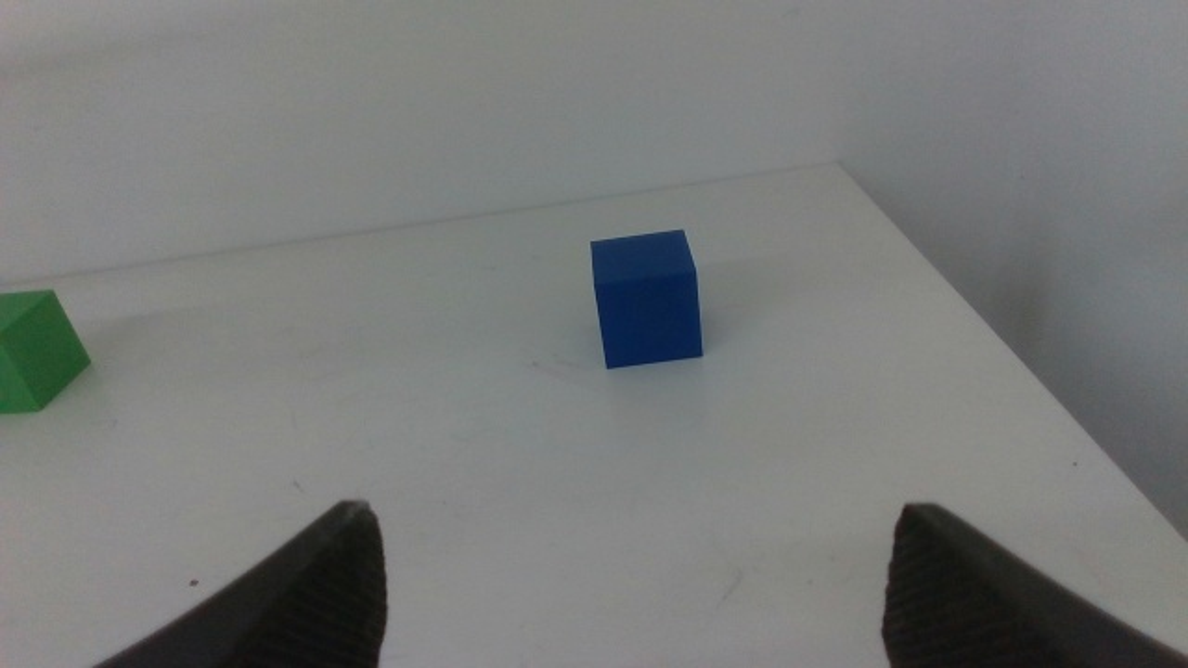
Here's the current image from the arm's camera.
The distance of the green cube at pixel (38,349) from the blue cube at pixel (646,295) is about 341 mm.
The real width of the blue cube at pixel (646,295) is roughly 51 mm.
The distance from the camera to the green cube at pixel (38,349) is 469 mm.
